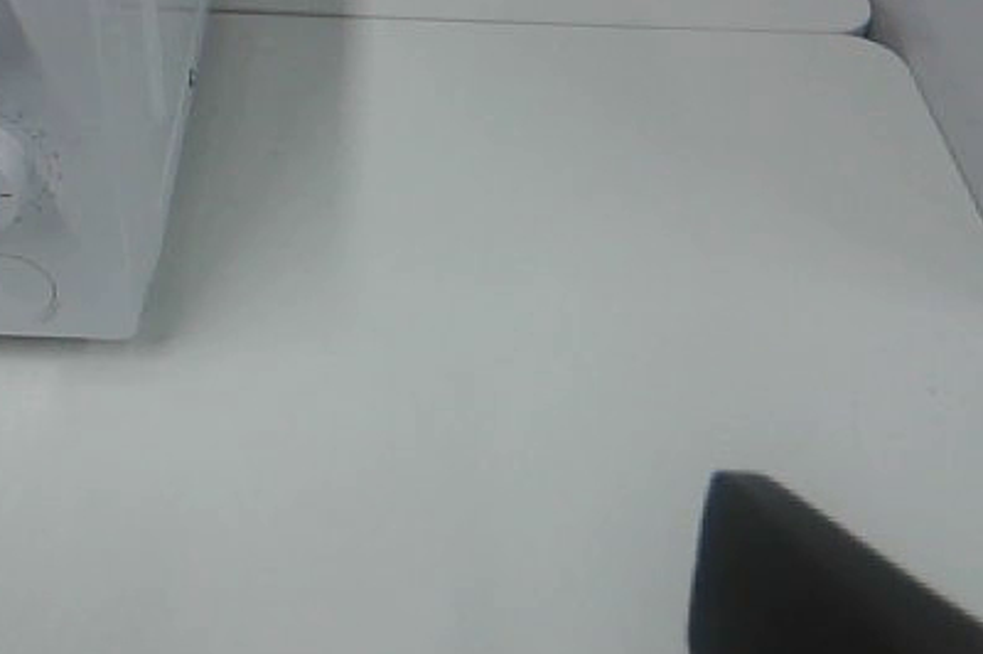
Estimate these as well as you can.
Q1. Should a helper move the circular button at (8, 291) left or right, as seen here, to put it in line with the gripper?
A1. Right

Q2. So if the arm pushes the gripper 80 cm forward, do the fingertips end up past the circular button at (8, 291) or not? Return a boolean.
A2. True

